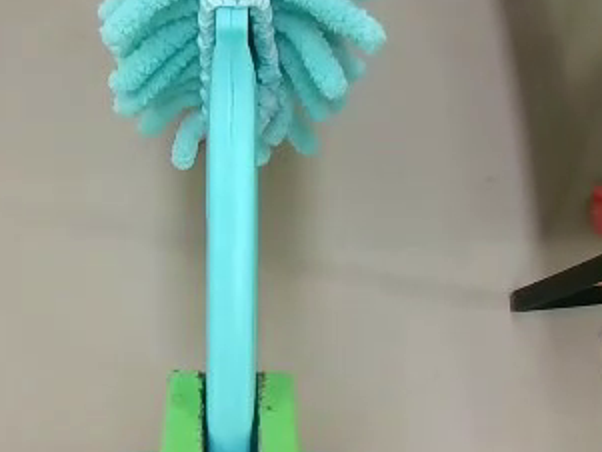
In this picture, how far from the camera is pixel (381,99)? 412 mm from the camera.
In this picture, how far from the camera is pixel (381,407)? 376 mm from the camera.
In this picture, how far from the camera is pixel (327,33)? 156 mm from the camera.
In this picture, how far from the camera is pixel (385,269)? 391 mm from the camera.
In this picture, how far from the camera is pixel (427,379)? 381 mm from the camera.
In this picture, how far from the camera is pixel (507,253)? 398 mm from the camera.
